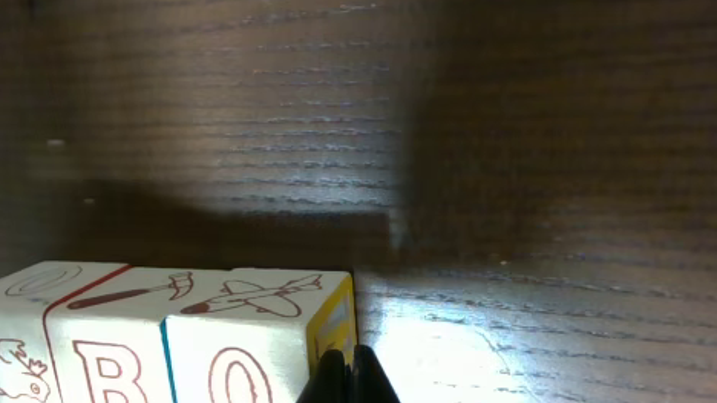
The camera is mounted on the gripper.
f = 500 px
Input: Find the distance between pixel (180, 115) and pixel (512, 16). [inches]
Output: 3.0 inches.
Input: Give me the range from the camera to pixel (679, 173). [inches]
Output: 3.7 inches.
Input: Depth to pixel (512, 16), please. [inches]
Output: 3.8 inches.
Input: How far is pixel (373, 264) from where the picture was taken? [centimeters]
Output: 11.4 centimeters.
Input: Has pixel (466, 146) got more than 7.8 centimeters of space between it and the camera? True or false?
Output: True.
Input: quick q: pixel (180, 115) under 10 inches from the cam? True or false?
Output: True.
